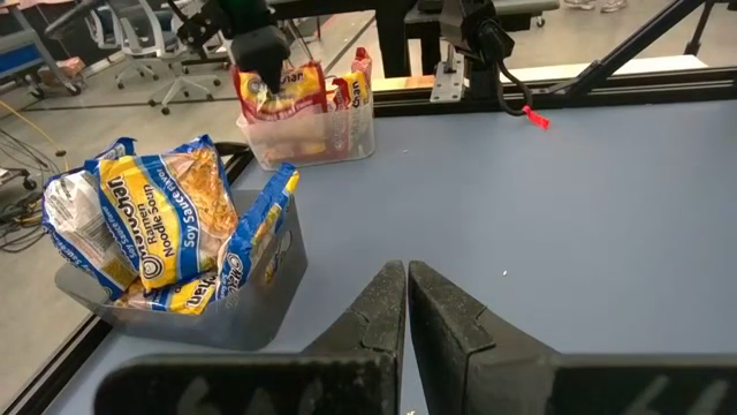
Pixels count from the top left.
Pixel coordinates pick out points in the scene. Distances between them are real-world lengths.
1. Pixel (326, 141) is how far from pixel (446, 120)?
Taking depth into account, pixel (446, 120) and pixel (326, 141) are 20.3 cm apart.
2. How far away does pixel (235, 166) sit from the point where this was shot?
Pixel (235, 166) has a depth from the camera of 56.8 cm.
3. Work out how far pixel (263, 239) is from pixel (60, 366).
The straight-line distance between pixel (263, 239) and pixel (60, 366) is 23.7 cm.
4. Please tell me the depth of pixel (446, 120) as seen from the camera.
Relative to the camera, pixel (446, 120) sits at a depth of 60.5 cm.
